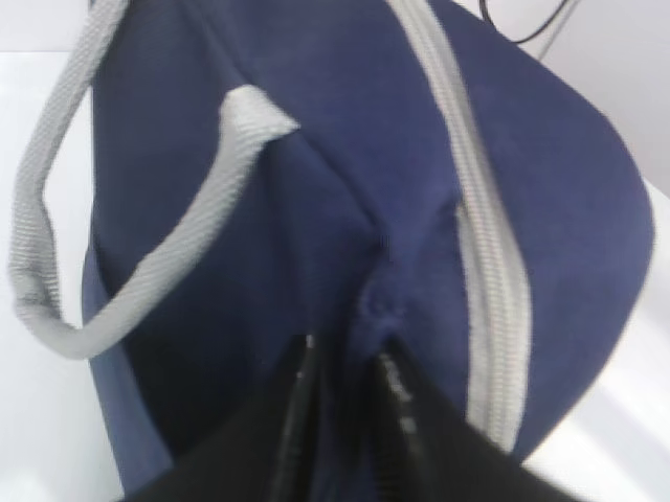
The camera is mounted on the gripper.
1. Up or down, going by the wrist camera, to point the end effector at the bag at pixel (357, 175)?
Up, in its own frame.
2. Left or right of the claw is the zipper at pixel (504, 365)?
I'm going with right.
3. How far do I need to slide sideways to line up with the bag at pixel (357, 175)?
0.2 cm right, approximately.
